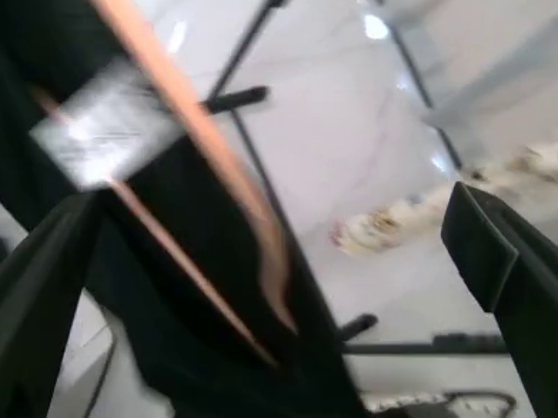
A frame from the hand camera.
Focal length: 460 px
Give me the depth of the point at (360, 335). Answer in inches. About 51.5in.
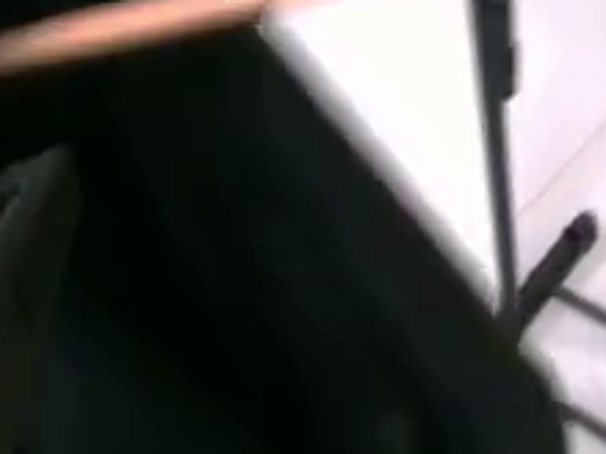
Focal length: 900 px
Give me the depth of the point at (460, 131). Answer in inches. About 57.6in.
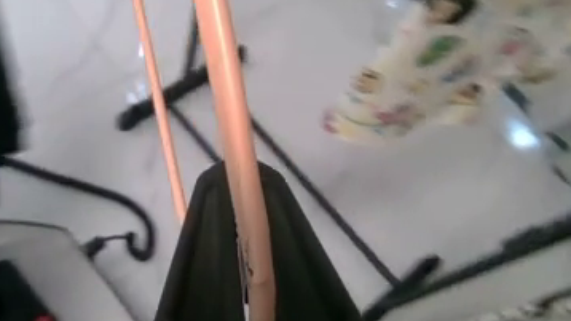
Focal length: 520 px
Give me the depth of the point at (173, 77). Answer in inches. About 52.5in.
